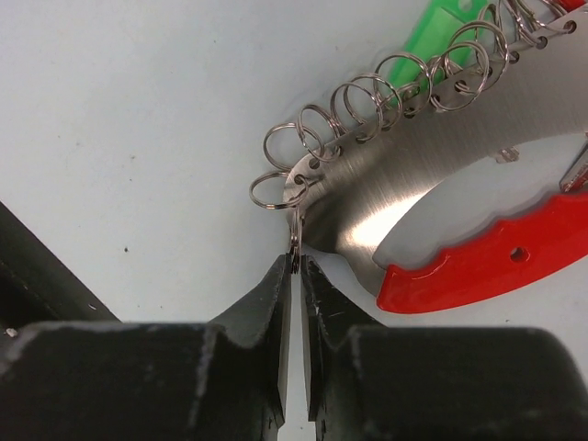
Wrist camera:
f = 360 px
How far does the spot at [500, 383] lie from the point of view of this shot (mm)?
About 31 mm from the camera.
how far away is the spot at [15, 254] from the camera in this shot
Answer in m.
It's about 0.164 m away.
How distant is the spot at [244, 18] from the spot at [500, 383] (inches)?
That's roughly 5.6 in.
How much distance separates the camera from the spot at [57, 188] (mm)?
The camera is 150 mm from the spot at [57, 188].
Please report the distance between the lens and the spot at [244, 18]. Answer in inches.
I'd say 5.3 in.
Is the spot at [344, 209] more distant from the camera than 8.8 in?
no
